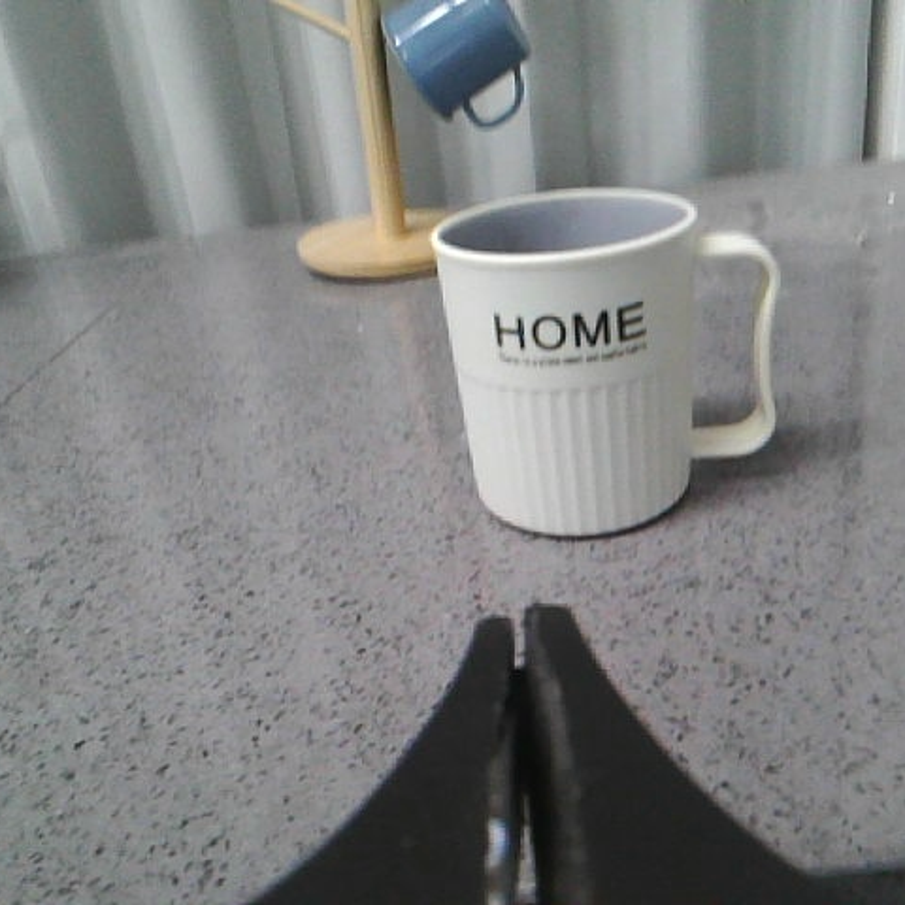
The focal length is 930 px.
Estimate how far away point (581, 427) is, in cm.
28.2
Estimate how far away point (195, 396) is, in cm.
44.2
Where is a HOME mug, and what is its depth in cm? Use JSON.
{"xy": [572, 370], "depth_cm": 27.2}
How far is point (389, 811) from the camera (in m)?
0.07
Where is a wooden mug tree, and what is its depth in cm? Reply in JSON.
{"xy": [370, 229], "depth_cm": 65.5}
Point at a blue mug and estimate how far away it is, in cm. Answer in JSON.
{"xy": [459, 59], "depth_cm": 55.5}
